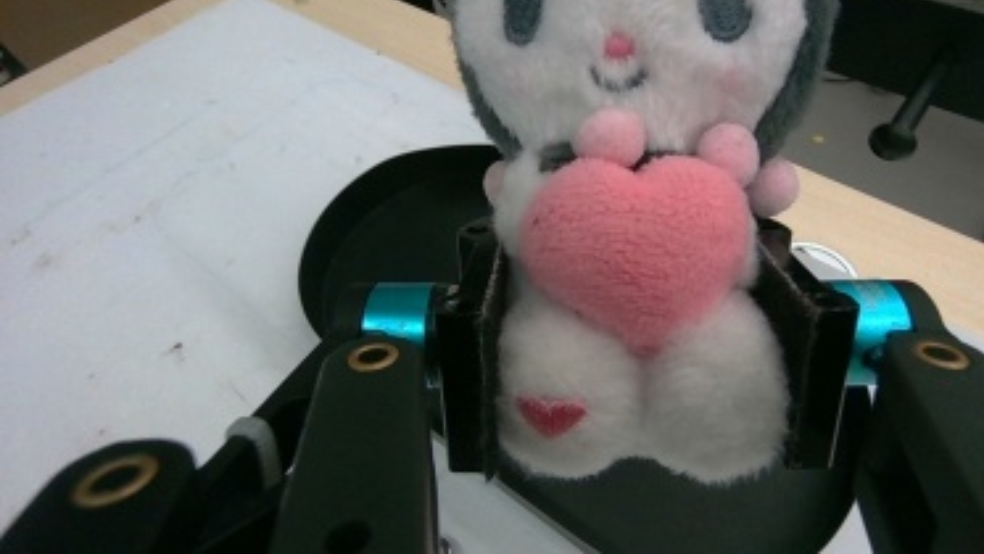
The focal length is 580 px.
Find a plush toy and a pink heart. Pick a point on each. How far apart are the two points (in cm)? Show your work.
Plush toy: at (642, 27), depth: about 7.6 cm
Pink heart: at (634, 236), depth: about 7.2 cm
Difference in the image plane: about 2.8 cm
Depth difference = 7.6 - 7.2 = 0.4 cm
Total distance = sqrt(difference in the image plane^2 + depth difference^2) = sqrt(2.8^2 + 0.4^2) = 2.8 cm
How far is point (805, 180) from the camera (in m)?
0.38
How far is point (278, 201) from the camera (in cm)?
37.1
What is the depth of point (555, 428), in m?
0.08
